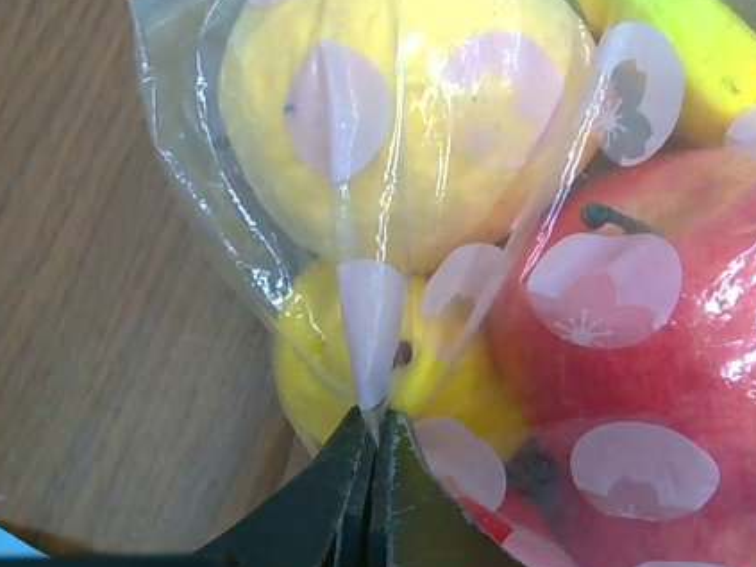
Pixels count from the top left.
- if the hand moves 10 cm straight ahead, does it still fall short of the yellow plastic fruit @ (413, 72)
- Nope.
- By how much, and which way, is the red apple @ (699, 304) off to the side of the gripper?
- About 5.9 cm to the right.
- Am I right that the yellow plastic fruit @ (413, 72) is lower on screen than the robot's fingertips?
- Nope.
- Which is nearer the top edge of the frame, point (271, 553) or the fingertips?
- The fingertips are nearer the top of the frame than point (271, 553).
